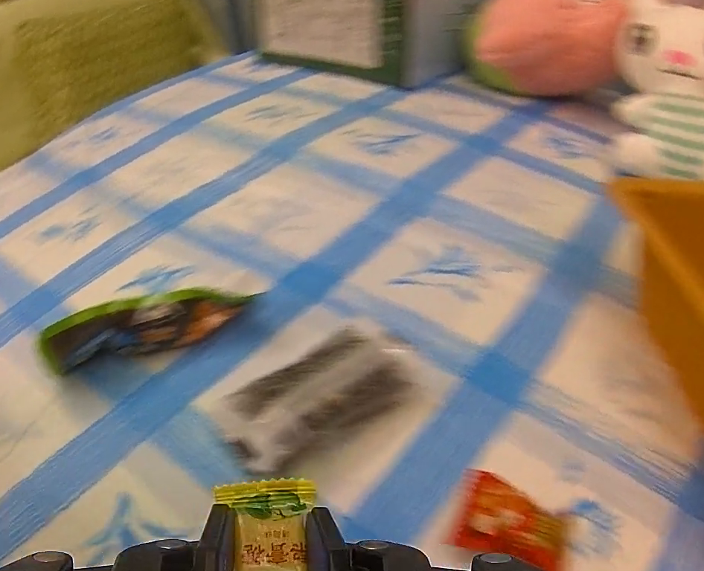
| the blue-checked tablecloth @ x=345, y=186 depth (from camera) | 38.7 cm |
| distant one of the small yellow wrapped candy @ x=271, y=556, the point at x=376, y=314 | the point at x=376, y=314 |
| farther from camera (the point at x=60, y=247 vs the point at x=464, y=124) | the point at x=464, y=124 |
